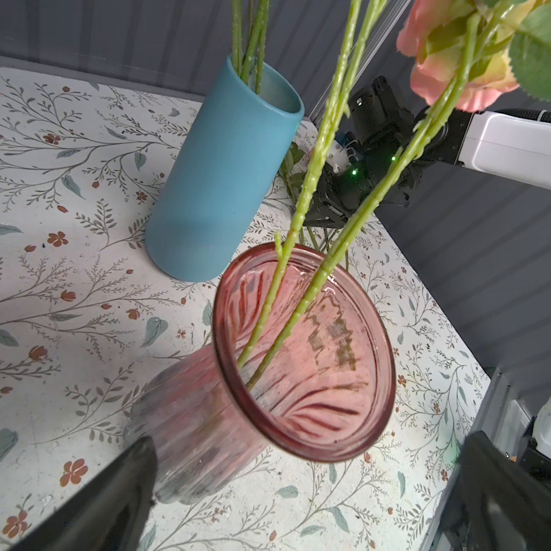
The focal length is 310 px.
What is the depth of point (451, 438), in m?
0.491
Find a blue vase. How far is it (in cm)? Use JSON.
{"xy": [220, 166], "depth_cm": 25.8}
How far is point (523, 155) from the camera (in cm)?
31.6
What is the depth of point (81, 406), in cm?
25.3
